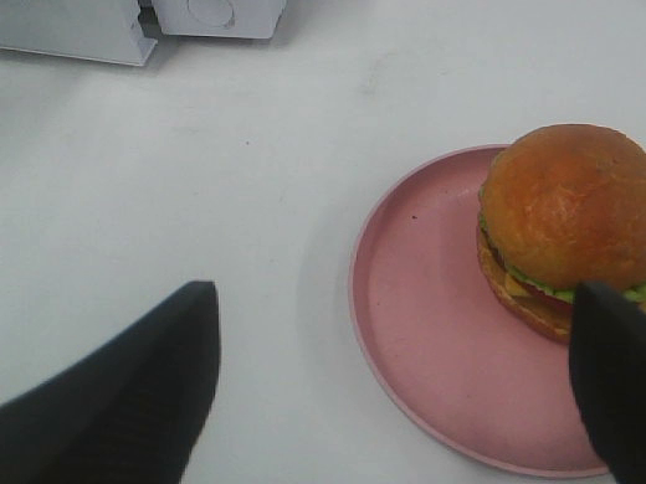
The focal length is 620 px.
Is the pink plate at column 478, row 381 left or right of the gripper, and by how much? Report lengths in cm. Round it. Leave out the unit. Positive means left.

-5

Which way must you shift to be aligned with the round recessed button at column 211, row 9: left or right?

left

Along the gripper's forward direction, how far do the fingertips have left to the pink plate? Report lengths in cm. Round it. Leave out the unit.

17

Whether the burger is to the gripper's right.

yes

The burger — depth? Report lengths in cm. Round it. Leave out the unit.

29

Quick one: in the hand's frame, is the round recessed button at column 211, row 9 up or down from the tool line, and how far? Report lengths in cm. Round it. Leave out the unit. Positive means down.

-1

